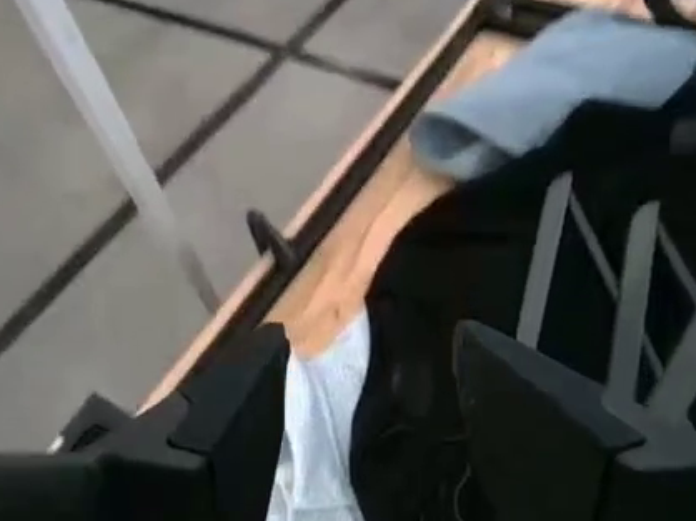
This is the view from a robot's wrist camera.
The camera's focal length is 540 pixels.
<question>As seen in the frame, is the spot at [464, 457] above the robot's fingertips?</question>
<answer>no</answer>
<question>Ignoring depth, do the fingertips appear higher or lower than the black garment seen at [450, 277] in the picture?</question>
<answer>lower</answer>
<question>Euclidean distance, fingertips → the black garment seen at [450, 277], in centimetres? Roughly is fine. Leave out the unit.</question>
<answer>40</answer>
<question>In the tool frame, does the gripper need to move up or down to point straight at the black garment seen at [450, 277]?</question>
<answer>down</answer>
